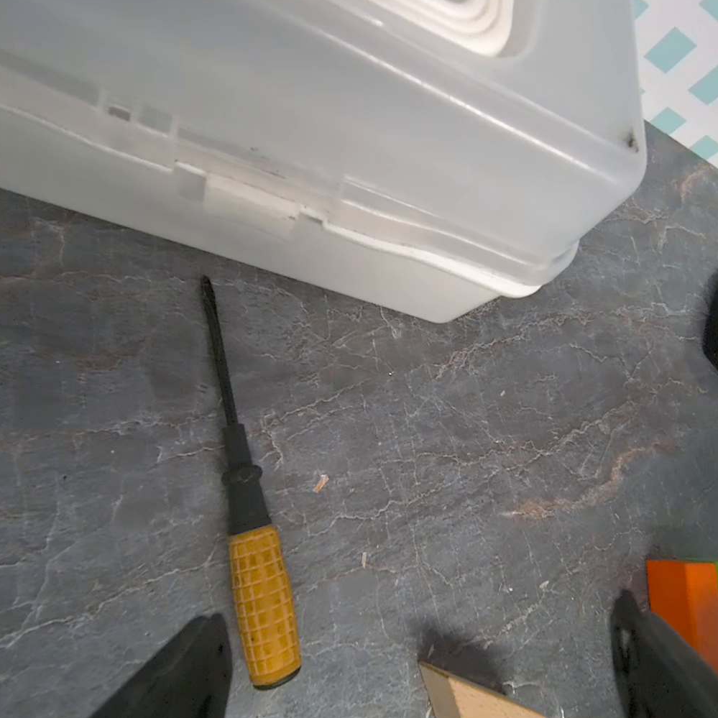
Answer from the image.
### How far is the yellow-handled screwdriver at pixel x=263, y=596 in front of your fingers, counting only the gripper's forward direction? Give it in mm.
67 millimeters.

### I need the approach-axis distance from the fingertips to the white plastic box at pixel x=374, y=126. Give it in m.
0.100 meters from the fingertips.

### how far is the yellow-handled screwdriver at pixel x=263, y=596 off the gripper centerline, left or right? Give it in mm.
I'd say 59 millimeters left.

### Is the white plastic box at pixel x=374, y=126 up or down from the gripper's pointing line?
The gripper should go up.

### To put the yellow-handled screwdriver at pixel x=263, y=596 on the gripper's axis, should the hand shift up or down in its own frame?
The gripper should go down.

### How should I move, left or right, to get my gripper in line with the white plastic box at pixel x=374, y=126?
Left.

